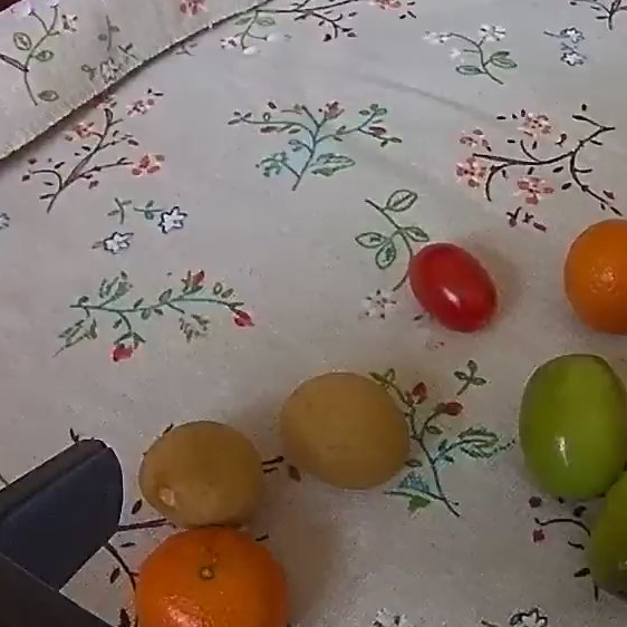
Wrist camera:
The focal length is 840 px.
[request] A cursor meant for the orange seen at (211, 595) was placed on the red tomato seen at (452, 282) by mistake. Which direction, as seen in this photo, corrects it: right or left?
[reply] left
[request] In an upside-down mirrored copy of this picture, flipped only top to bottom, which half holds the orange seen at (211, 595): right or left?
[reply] left
